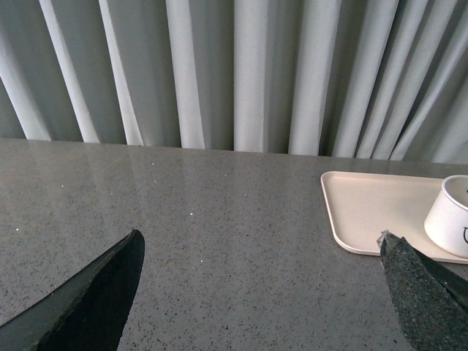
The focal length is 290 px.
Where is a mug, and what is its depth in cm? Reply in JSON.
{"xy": [450, 223], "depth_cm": 39.0}
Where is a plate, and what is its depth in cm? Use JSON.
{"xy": [373, 205], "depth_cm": 51.7}
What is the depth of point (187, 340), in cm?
30.6
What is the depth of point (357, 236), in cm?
44.6
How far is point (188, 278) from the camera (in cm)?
37.5
